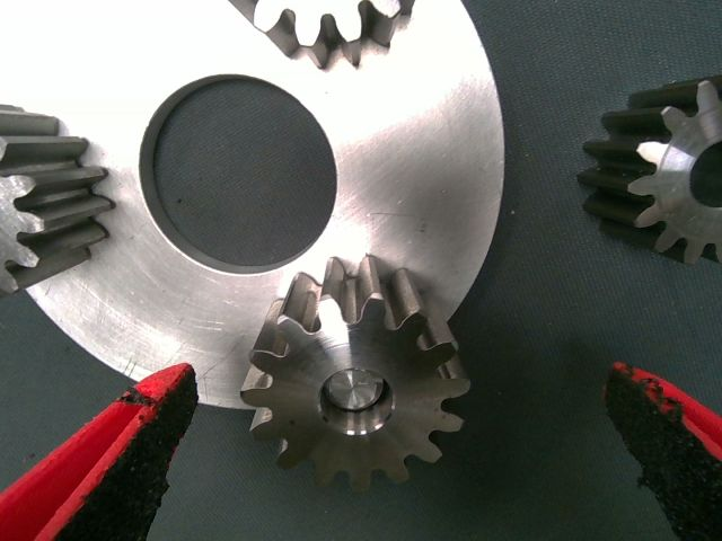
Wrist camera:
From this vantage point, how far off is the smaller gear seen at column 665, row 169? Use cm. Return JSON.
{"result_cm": 9.7}

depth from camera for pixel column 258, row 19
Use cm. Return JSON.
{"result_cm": 7.7}

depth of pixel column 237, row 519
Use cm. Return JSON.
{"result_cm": 14.8}

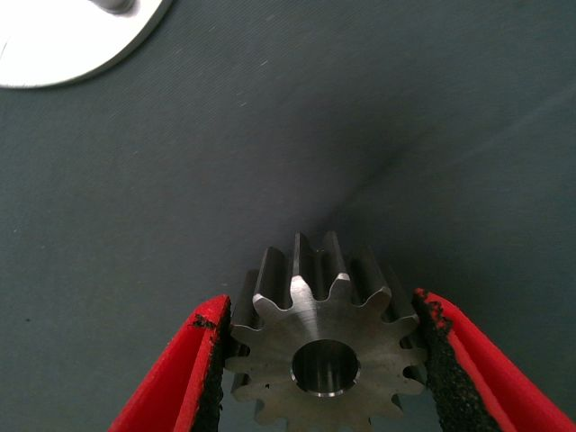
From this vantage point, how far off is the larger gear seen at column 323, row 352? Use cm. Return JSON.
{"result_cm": 8.7}

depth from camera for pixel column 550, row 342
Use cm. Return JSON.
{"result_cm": 16.5}

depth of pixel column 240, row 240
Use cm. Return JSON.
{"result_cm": 14.6}

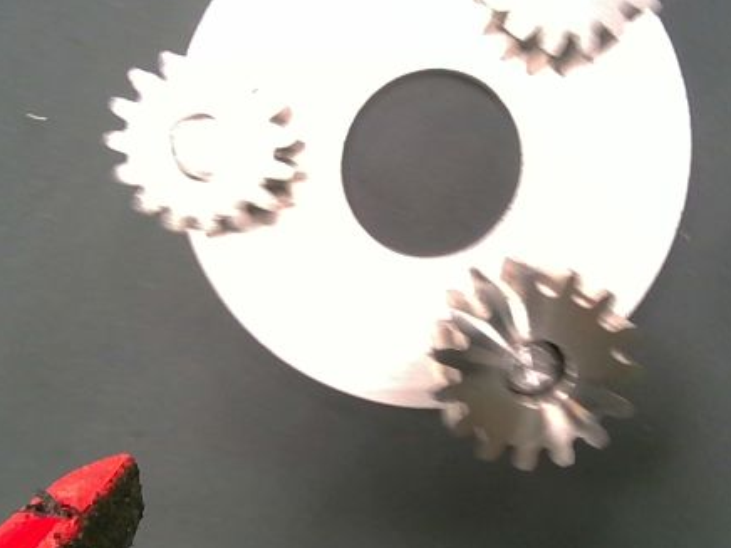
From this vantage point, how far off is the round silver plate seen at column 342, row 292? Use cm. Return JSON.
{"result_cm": 18.1}

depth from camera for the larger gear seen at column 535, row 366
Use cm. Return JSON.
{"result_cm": 15.5}

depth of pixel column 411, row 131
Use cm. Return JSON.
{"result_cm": 17.9}

